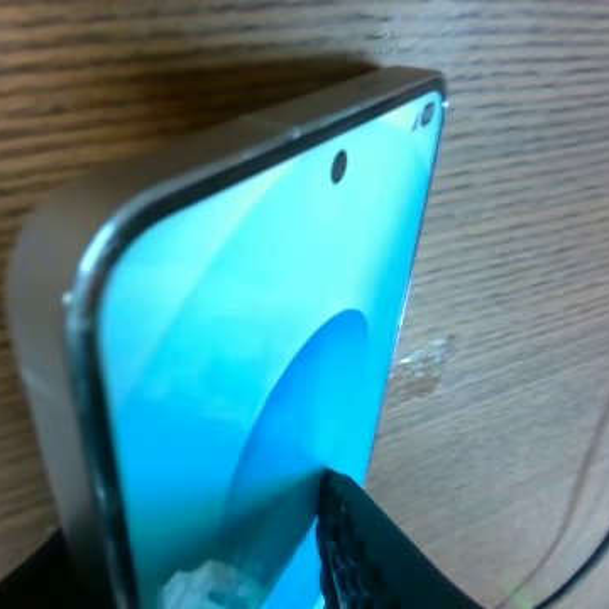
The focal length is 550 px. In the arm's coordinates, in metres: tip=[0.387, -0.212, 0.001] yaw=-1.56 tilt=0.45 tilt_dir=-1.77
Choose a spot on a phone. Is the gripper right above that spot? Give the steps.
Phone: at (256, 389)
Spot straight below the gripper: (234, 500)
Error right in the image ~ -0.003 m
Error up in the image ~ 0.034 m
Image right, in the arm's axes = (cos(yaw), sin(yaw)) = (cos(-1.56), sin(-1.56)) = (0.011, -1.000)
Image up, in the arm's axes = (-sin(yaw), cos(yaw)) = (1.000, 0.011)
Move = error right * image right + error up * image up = -0.003 * (0.011, -1.000) + 0.034 * (1.000, 0.011) = (0.034, 0.003) m
New position = tip + move = (0.387, -0.212) + (0.034, 0.003) = (0.421, -0.209) m
Distance to move = sqrt(0.034**2 + 0.003**2) = 0.034 m
Lined up (within 0.02 m)? 0.034 >= 0.02, so no
